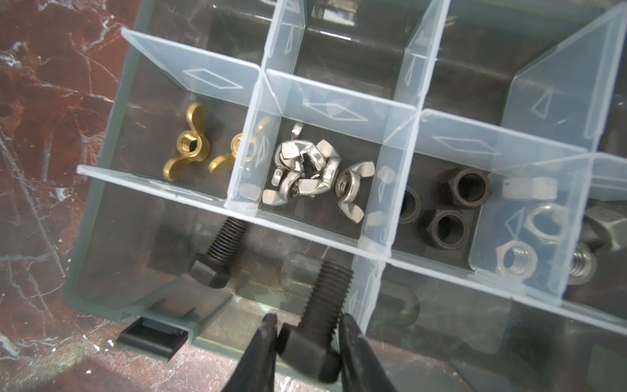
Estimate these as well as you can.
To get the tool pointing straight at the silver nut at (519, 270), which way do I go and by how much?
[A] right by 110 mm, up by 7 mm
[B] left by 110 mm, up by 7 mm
A
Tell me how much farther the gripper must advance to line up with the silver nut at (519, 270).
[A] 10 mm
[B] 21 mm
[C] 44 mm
B
